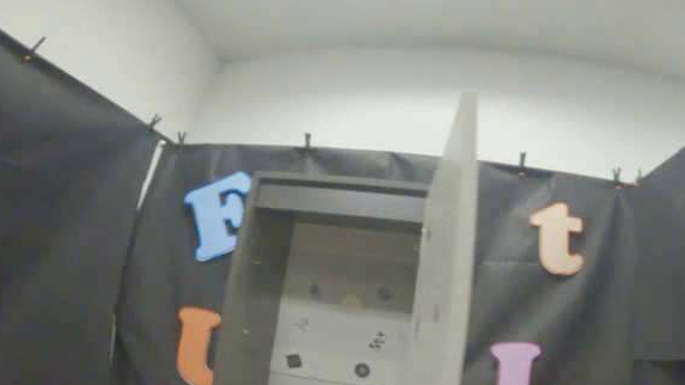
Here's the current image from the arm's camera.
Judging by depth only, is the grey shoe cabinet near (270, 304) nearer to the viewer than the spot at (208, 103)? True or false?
true
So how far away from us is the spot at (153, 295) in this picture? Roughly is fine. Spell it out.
one hundred sixteen centimetres
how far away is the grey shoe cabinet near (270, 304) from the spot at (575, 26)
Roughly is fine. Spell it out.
two hundred eight centimetres
